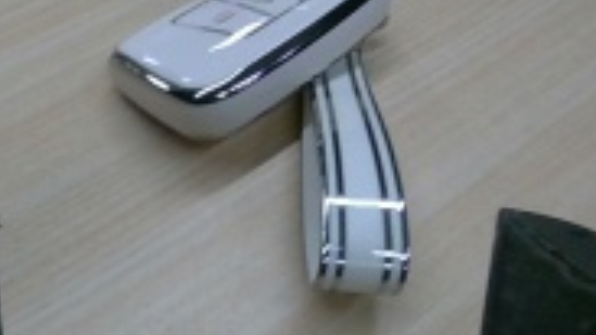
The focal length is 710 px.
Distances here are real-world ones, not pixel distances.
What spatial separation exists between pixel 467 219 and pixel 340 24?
54 mm

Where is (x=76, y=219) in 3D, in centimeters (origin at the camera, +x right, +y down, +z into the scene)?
(-5.0, 1.2, 15.4)

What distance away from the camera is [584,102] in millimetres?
197

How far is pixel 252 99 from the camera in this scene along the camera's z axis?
0.532ft

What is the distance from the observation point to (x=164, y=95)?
158mm

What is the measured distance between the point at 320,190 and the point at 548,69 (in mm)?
88

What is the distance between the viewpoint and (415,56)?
0.648 ft

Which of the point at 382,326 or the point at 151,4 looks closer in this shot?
the point at 382,326

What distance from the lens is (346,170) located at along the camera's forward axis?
0.481ft

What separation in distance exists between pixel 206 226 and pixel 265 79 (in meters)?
0.035

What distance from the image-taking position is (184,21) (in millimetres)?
167

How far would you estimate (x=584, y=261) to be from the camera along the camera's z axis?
0.085m

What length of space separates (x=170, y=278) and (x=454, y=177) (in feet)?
0.239

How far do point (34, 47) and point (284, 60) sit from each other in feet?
0.226

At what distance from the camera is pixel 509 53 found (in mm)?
204

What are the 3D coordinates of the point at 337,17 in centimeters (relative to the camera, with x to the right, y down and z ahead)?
(0.8, -3.5, 17.0)

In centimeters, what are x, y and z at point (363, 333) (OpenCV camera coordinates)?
(1.3, 3.5, 15.0)

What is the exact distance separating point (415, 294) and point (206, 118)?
60 mm

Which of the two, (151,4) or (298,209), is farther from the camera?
(151,4)

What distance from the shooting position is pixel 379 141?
0.152 meters
